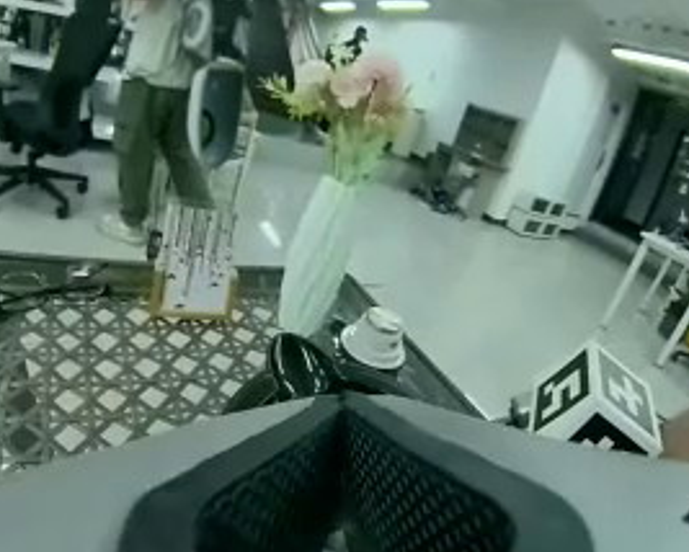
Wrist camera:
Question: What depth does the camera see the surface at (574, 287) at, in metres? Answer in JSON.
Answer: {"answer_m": 3.367}

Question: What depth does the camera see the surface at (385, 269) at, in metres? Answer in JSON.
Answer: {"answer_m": 2.503}

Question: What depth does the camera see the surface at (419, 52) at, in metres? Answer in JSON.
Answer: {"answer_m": 4.910}

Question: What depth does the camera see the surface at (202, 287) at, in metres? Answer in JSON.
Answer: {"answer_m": 0.460}

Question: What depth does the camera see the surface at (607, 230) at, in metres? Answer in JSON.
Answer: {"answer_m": 5.701}

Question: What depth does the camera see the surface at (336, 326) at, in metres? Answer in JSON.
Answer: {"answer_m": 0.553}

